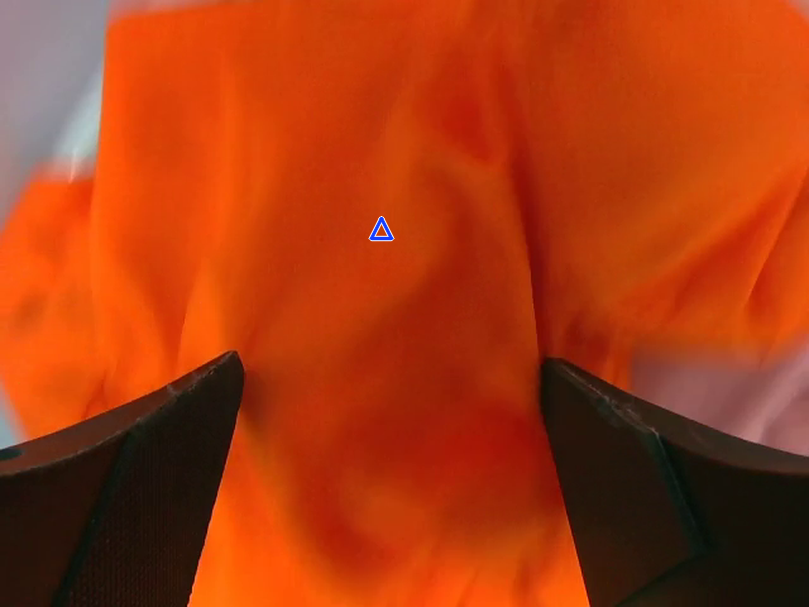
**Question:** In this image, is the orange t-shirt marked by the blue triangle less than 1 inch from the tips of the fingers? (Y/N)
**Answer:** N

